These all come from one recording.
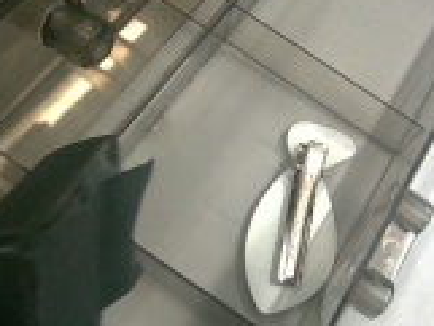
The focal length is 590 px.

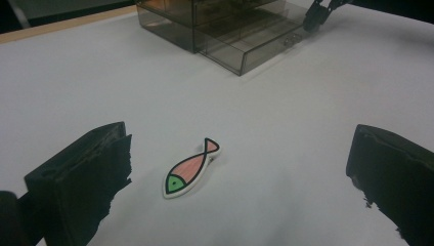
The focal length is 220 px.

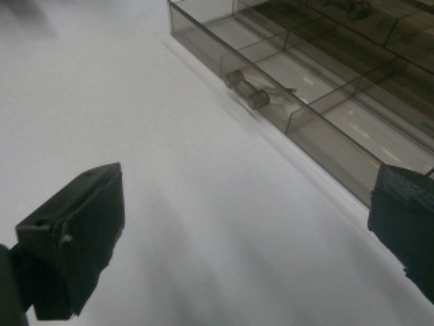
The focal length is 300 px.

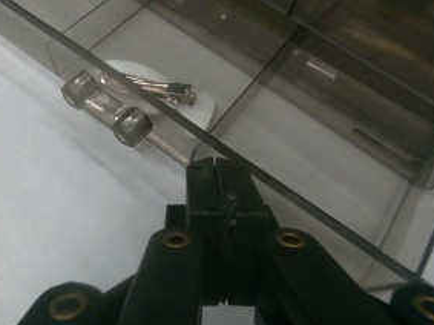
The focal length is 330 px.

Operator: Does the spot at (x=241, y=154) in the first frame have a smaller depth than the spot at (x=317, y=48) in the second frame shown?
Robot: Yes
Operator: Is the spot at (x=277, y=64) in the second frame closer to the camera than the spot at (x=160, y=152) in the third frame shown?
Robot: No
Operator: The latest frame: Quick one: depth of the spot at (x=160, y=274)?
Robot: 2.3 inches
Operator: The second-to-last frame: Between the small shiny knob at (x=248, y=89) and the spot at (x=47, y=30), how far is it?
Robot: 7.7 inches
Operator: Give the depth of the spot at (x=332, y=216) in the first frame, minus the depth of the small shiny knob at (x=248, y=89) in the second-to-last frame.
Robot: -1.0 inches
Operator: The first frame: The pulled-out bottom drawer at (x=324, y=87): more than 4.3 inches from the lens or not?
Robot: Yes
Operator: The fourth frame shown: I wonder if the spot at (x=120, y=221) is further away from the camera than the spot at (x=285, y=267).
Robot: Yes
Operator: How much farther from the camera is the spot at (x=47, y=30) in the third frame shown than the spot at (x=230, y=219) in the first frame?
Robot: 3.9 inches
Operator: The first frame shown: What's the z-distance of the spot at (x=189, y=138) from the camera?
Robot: 6.6 inches
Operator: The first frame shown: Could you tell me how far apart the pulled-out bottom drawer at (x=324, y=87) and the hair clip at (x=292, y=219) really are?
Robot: 1.8 inches
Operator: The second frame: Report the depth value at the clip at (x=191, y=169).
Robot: 6.6 inches
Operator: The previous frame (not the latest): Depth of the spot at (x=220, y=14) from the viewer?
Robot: 11.4 inches
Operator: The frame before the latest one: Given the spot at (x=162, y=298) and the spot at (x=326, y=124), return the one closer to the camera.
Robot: The spot at (x=162, y=298)
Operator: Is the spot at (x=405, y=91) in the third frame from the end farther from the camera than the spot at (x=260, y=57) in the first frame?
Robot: Yes
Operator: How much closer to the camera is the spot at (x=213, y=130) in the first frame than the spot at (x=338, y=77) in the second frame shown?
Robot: 4.6 inches
